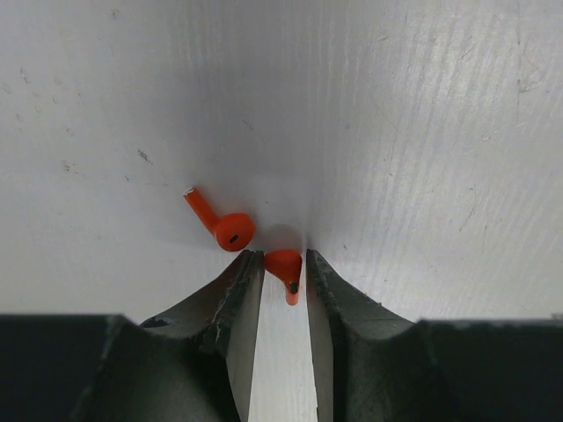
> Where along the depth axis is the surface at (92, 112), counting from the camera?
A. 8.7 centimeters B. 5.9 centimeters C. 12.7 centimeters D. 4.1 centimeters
C.
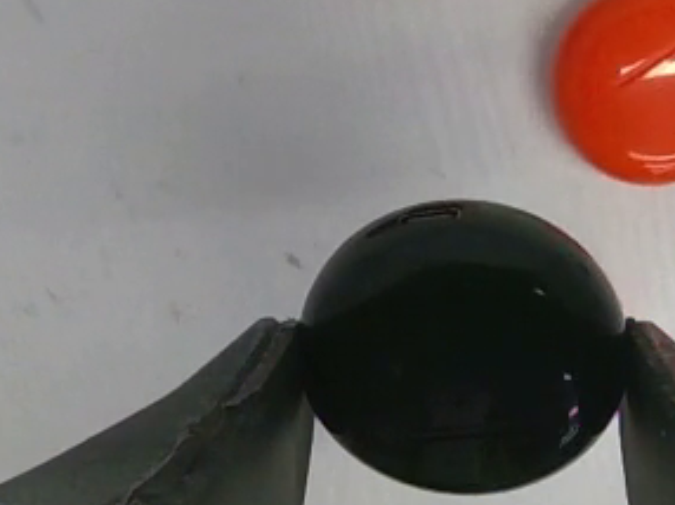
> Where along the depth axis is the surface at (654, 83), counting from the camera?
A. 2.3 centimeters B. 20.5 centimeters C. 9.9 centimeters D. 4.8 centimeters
B.
